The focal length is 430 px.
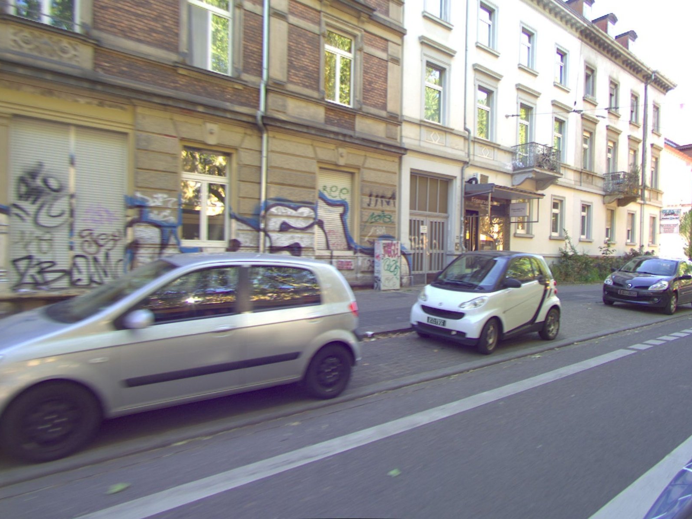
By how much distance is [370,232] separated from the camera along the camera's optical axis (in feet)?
42.3

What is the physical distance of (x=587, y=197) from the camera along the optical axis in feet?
70.7

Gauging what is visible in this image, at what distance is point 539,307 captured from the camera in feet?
24.5

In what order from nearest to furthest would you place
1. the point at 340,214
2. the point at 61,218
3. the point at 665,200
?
the point at 61,218 < the point at 340,214 < the point at 665,200

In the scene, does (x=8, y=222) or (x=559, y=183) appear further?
(x=559, y=183)

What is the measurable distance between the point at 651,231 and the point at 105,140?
29535 mm

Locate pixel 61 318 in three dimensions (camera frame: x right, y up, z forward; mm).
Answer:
(-2257, -455, 3447)

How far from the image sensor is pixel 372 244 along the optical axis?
42.4 feet

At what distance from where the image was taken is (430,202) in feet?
49.2

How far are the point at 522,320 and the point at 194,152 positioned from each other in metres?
9.12

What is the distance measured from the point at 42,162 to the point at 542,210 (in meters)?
18.0

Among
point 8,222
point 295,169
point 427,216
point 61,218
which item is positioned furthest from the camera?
point 427,216

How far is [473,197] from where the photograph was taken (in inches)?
634

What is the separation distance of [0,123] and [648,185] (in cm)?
3065

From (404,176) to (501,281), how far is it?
759 centimetres

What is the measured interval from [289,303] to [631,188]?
24.1 meters

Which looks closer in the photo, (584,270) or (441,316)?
(441,316)

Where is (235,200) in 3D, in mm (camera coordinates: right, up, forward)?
(-2739, 1419, 10651)

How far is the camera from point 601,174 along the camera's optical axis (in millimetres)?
22429

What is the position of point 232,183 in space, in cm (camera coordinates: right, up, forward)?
(-280, 182, 1062)

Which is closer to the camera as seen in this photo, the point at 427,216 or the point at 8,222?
the point at 8,222

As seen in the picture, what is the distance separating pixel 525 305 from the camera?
710cm

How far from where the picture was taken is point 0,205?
797 centimetres
